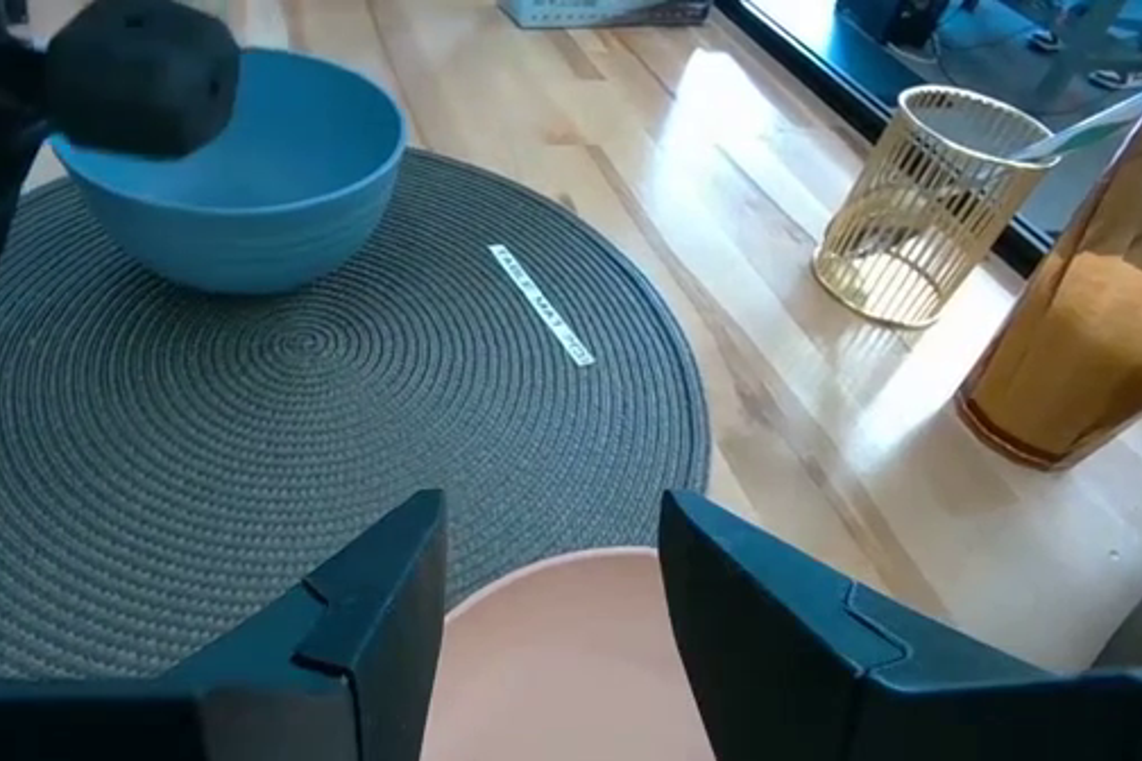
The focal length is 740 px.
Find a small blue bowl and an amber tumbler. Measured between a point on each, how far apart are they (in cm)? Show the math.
Small blue bowl: at (245, 216), depth ≈ 28.7 cm
Amber tumbler: at (1111, 336), depth ≈ 29.3 cm
Offset in the image plane ≈ 34.9 cm
Depth offset = 29.3 − 28.7 = 0.6 cm
Straight-line distance = √(offset in the image plane² + depth offset²) = √(34.9² + 0.6²) = 34.9 cm
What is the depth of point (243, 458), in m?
0.287
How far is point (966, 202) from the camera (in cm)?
36.0
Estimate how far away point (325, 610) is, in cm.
7.0
